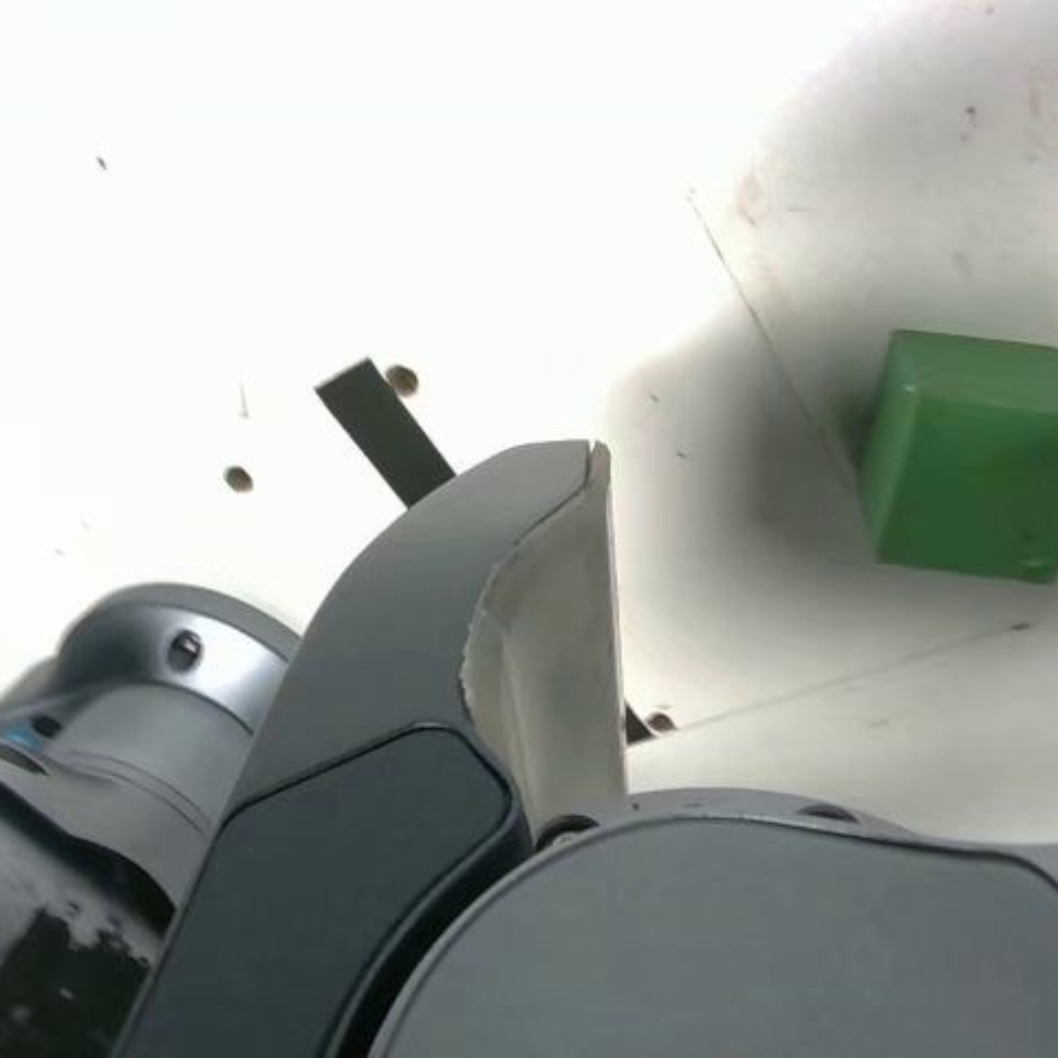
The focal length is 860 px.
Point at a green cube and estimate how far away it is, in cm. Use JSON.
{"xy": [990, 435], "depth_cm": 17.0}
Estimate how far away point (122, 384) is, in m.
0.24
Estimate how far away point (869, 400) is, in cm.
21.1
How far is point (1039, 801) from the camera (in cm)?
27.5
